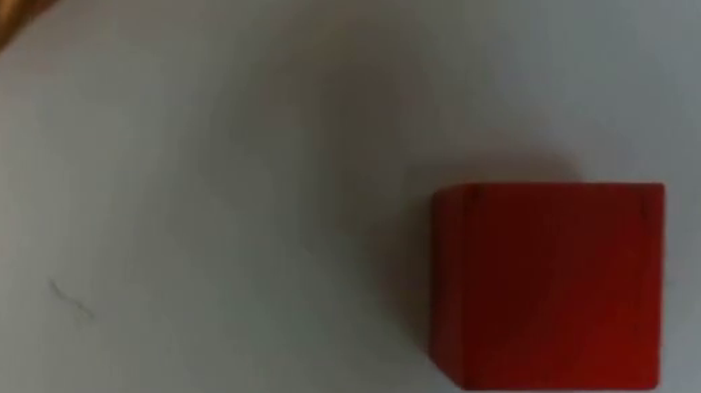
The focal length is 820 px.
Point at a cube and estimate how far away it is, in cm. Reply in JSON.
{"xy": [548, 287], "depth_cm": 18.9}
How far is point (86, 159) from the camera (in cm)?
22.8
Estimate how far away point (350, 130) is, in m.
0.233
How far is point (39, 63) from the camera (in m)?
0.225
